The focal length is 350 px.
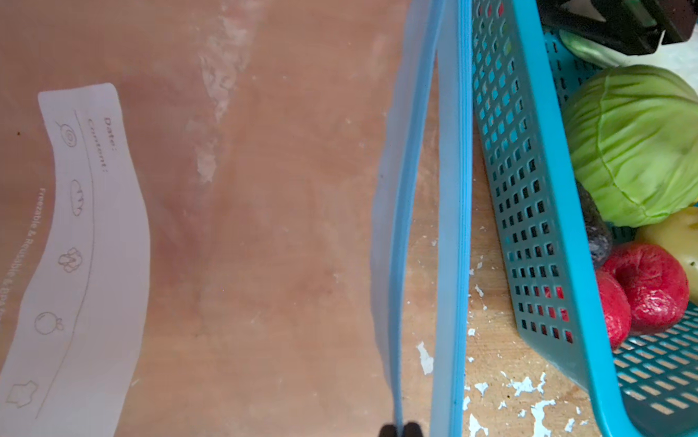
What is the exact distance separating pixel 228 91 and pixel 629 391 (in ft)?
0.944

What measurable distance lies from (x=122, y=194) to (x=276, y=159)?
88 millimetres

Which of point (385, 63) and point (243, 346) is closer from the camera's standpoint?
point (243, 346)

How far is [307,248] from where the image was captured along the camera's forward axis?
0.232 m

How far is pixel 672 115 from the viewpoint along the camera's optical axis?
185 millimetres

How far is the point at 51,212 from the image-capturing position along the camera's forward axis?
0.218 m

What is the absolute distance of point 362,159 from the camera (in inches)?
9.74

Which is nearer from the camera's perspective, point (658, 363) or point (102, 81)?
point (658, 363)

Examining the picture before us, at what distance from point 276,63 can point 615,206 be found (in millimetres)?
242

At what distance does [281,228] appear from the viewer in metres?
0.232

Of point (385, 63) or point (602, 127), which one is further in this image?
point (385, 63)

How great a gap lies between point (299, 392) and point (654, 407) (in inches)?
7.50

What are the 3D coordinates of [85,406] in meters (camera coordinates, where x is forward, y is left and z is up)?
(0.201, 0.137, -0.093)

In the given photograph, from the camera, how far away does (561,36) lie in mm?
291

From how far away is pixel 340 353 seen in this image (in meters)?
0.221

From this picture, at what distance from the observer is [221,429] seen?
20.5 centimetres

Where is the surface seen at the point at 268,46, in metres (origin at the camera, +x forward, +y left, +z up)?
(0.254, 0.051, 0.107)
